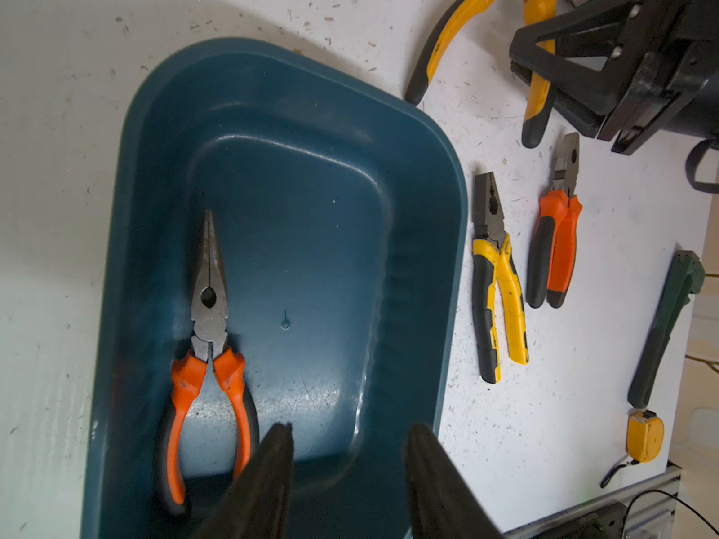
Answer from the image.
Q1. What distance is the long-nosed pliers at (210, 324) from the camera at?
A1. 0.162 m or so.

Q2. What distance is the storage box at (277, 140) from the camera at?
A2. 0.181 m or so.

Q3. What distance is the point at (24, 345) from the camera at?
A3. 0.140 m or so.

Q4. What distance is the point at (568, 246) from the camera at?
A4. 0.306 m or so.

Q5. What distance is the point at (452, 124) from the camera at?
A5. 0.249 m or so.

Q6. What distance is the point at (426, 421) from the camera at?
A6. 0.183 m or so.

